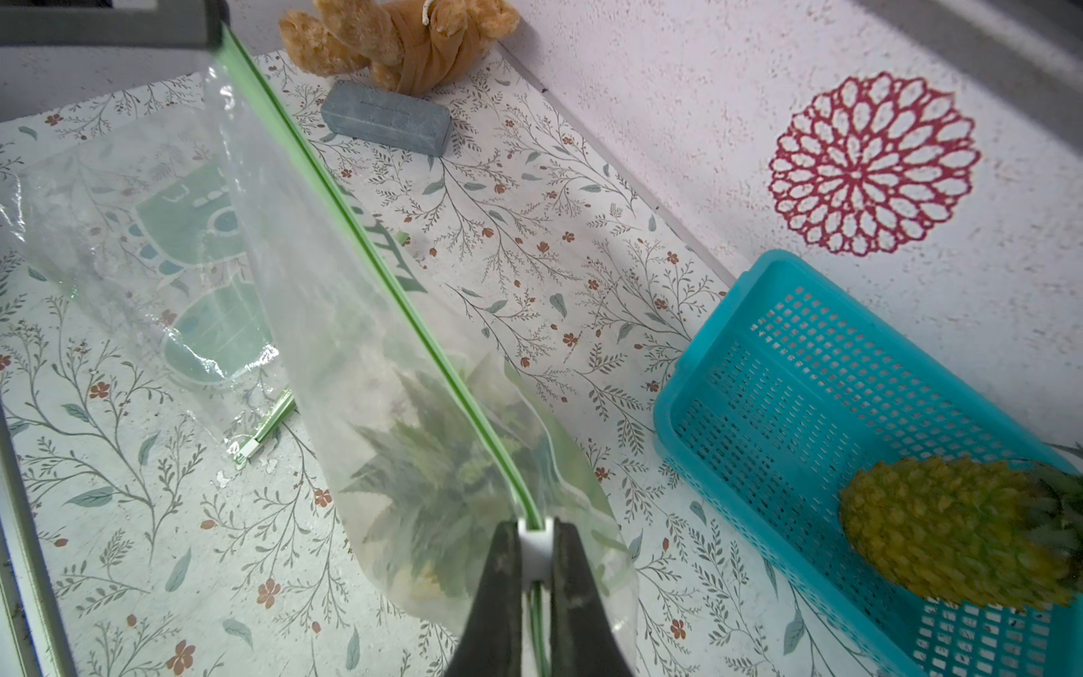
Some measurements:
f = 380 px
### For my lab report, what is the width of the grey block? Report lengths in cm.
7.0

